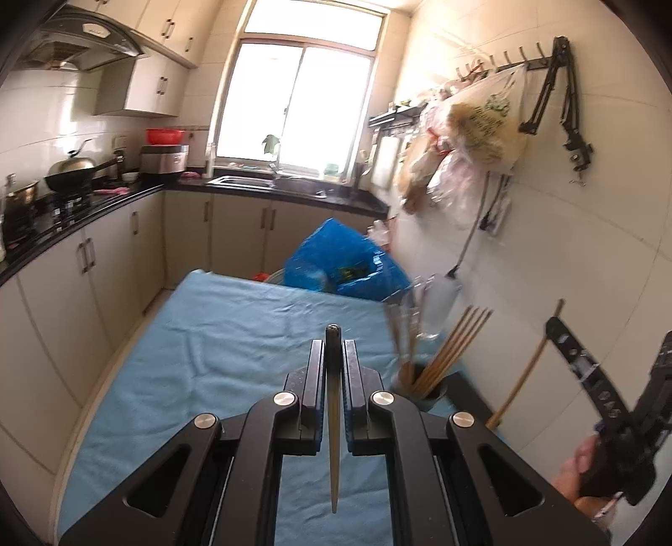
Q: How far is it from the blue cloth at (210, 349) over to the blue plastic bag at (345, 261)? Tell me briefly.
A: Roughly 0.634m.
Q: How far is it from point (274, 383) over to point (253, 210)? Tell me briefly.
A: Roughly 1.269m.
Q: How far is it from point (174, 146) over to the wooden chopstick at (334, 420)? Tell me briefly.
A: Roughly 1.704m.
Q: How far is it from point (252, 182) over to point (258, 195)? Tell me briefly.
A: Roughly 0.271m.
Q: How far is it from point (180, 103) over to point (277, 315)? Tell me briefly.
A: Roughly 2.065m.
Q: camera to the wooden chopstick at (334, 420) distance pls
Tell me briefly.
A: 0.113m, roughly.
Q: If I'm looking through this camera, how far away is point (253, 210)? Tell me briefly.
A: 1.456m.
